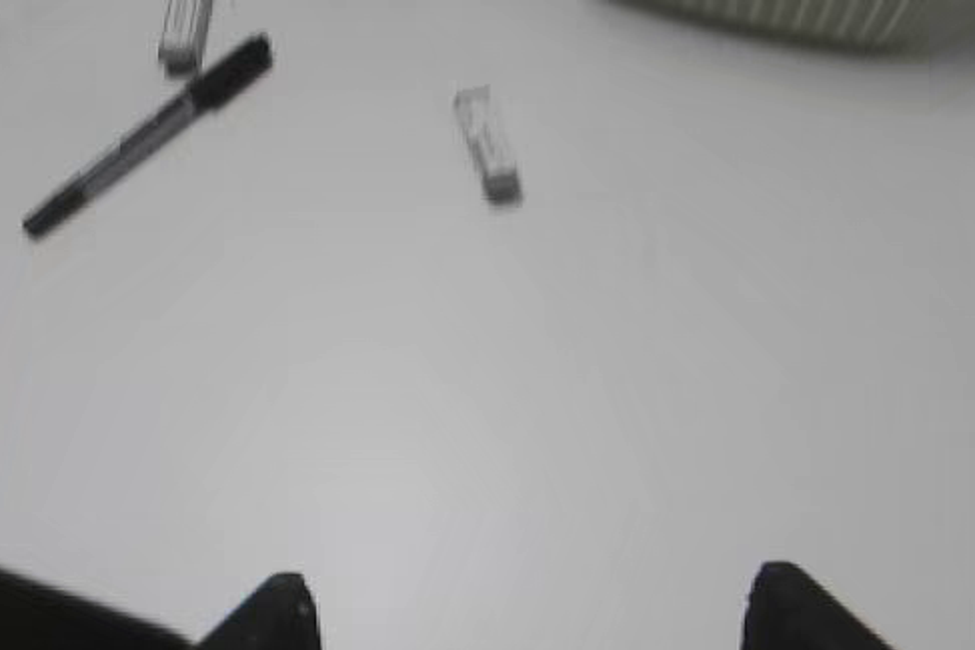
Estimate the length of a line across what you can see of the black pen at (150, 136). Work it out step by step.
Real span ≈ 13.5 cm
Edges: (26, 231), (270, 46)
Span in the image = √((270 - 26)² + (231 - 46)²) = 306 px
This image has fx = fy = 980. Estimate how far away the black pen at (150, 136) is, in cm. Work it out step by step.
Distance = focal length × real span / span in the image = 980 × 13.5 / 306 = 43.2 cm
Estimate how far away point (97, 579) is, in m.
0.347
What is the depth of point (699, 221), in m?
0.427
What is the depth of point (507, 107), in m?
0.453
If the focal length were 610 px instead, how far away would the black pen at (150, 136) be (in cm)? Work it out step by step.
Distance = focal length × real span / span in the image = 610 × 13.5 / 306 = 26.9 cm
